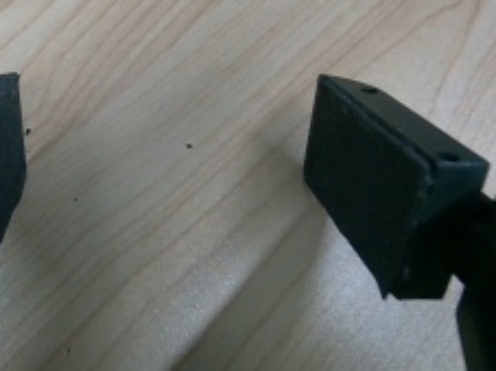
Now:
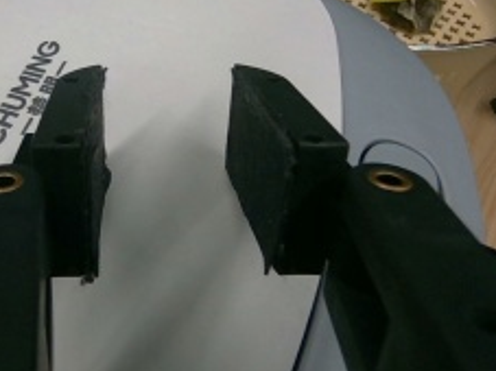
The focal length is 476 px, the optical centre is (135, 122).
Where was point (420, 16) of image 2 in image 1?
out of view
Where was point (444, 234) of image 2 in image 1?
on the gripper
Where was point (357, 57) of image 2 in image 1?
out of view
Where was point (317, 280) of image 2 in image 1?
on the gripper
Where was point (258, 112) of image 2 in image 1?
on the gripper
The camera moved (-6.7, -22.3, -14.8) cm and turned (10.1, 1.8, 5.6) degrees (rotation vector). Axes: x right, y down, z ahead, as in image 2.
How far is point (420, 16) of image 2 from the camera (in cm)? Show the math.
Match in image 1: out of view, so can't triangulate
Depth ≈ 34.9 cm
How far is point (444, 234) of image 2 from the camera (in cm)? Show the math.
Match in image 1: it moves with the camera, so can't triangulate
Depth ≈ 6.0 cm
